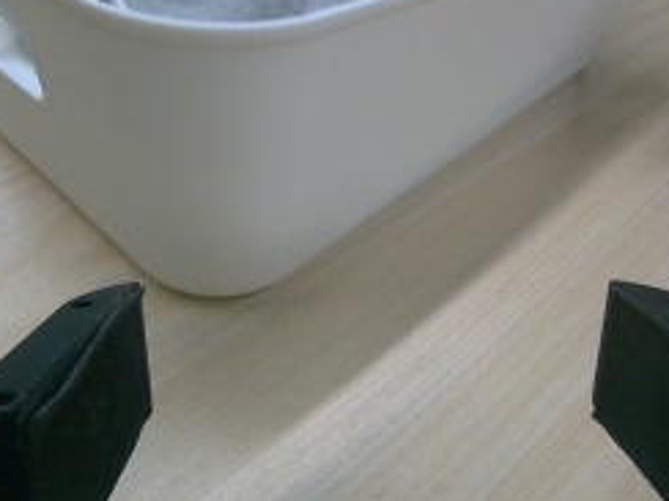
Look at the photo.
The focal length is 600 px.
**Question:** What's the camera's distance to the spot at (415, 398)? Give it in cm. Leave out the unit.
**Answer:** 17.2

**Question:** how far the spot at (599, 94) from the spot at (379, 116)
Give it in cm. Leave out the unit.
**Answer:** 18.6

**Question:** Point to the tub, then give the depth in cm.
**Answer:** (267, 149), 13.9 centimetres

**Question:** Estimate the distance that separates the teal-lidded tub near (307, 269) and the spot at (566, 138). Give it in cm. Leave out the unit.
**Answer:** can't see any teal-lidded tub

